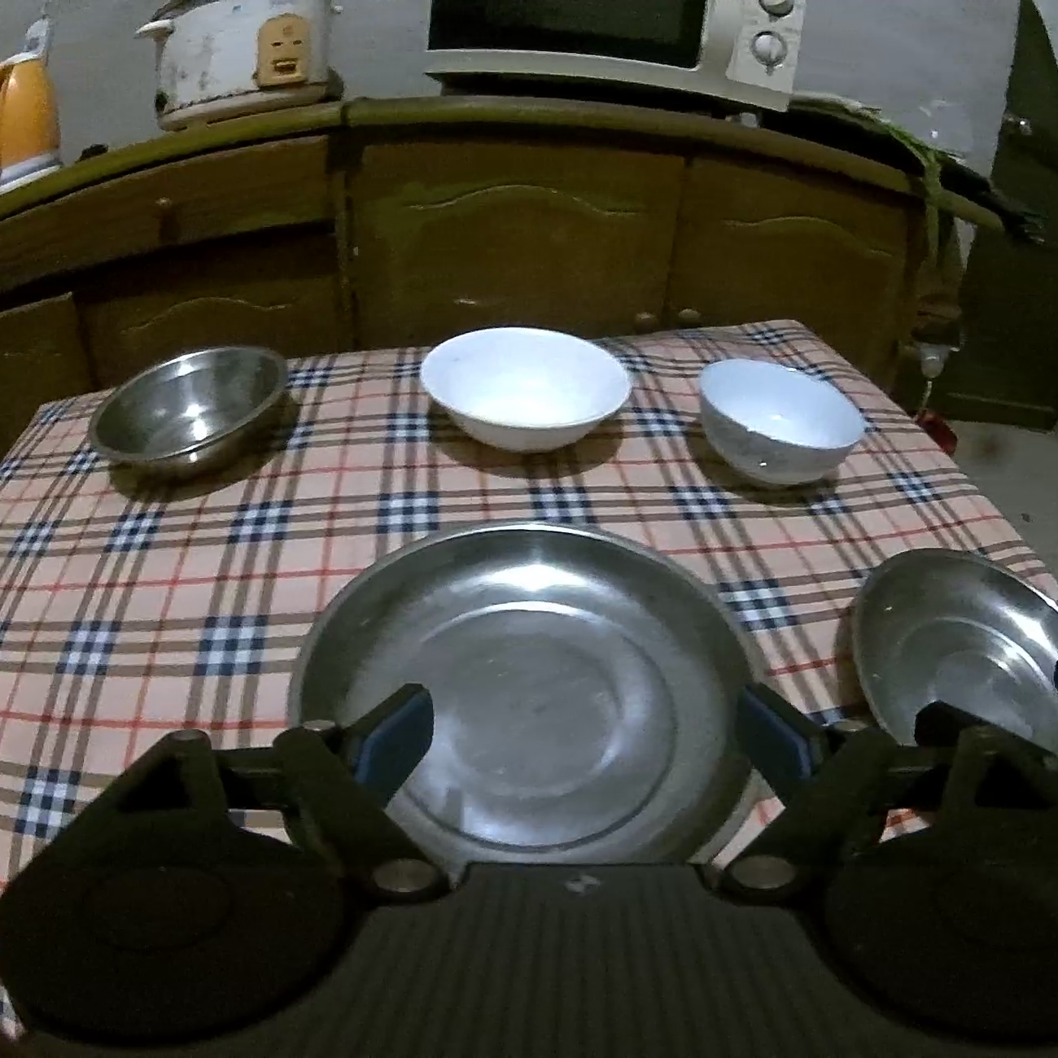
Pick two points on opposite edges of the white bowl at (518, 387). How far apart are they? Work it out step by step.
Physical size ≈ 14.9 cm
Edges: (426, 389), (630, 389)
Size in pixels = 630 - 426 = 204 px
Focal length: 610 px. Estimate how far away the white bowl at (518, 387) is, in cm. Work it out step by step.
Depth = focal length · physical size / size in pixels = 610 · 14.9 / 204 = 44.6 cm
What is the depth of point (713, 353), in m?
0.620
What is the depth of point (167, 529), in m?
0.346
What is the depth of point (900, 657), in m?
0.332
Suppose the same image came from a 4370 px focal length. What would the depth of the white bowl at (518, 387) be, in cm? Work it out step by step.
Depth = focal length · physical size / size in pixels = 4370 · 14.9 / 204 = 319.2 cm
